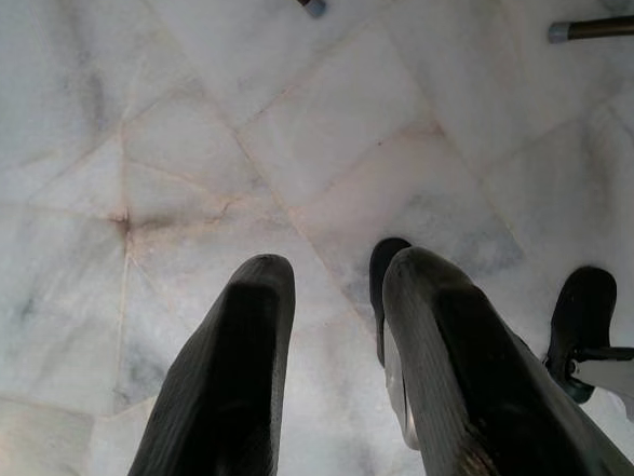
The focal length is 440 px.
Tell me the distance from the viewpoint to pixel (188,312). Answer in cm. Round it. 69 centimetres
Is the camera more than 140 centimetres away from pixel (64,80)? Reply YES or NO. NO
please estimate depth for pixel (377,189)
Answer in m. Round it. 0.66 metres
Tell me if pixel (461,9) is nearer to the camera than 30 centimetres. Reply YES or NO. NO
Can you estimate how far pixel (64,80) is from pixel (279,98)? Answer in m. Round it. 0.34 metres
